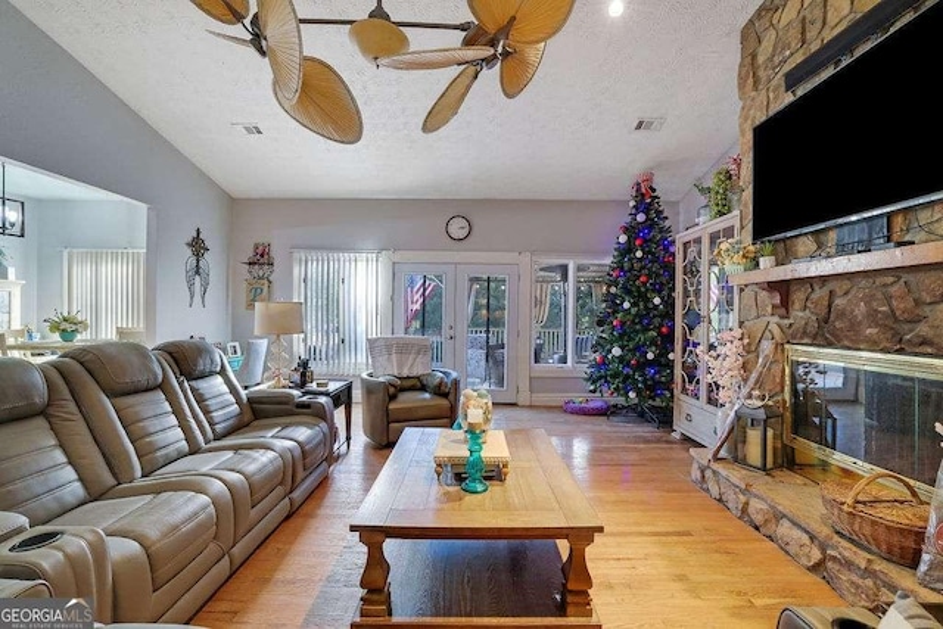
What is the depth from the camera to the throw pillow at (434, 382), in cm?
488.7
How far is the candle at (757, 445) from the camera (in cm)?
327.3
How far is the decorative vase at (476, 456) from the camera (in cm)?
230.5
